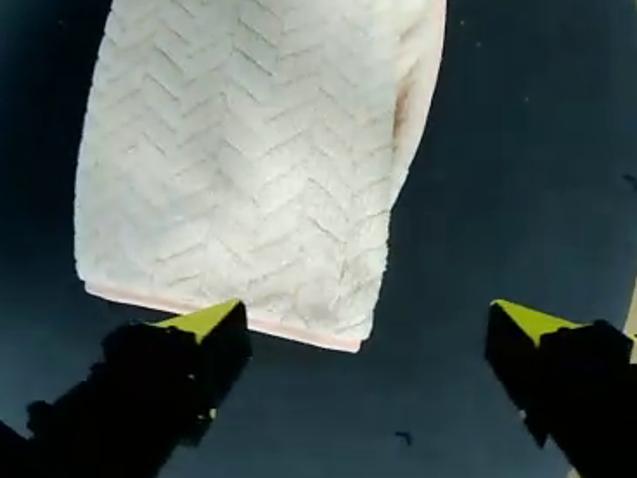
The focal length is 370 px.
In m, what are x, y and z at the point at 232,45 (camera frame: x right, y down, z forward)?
(-0.049, -0.101, 0.173)

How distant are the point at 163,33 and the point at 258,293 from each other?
5.99 inches

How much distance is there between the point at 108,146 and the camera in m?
0.175

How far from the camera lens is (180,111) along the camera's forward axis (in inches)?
6.95

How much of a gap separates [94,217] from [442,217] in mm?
205

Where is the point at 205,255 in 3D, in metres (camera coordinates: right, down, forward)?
(-0.058, 0.010, 0.181)

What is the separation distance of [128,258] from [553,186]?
0.266m

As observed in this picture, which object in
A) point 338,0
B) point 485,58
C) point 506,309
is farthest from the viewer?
point 485,58

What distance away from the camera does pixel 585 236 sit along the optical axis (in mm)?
215

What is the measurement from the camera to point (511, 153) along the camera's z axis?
20.8cm

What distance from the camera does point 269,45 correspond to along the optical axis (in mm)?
173

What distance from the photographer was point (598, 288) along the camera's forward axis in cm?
22.1

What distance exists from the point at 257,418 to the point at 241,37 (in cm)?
24.7

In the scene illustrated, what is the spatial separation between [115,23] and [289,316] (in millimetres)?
197

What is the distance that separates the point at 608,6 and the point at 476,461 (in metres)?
0.402

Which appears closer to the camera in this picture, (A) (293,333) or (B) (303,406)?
(A) (293,333)

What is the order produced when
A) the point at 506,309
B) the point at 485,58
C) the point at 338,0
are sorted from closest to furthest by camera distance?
1. the point at 506,309
2. the point at 338,0
3. the point at 485,58

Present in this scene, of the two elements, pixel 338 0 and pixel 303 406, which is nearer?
pixel 338 0

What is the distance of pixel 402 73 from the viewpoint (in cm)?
19.2

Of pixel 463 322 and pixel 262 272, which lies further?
pixel 463 322

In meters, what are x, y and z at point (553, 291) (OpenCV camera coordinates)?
(0.165, 0.044, 0.222)

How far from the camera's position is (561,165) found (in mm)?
207

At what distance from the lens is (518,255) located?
0.716 feet
